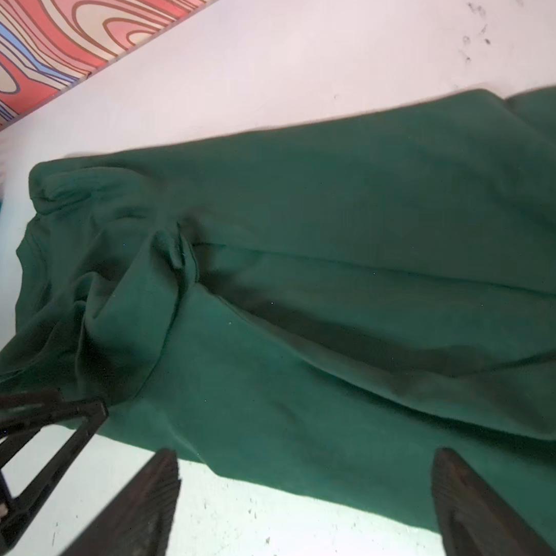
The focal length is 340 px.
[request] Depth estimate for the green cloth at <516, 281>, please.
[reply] 199 mm
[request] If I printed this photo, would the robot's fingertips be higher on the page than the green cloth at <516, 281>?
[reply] no
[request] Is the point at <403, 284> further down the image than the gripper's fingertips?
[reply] no
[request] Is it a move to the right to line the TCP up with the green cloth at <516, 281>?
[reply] yes
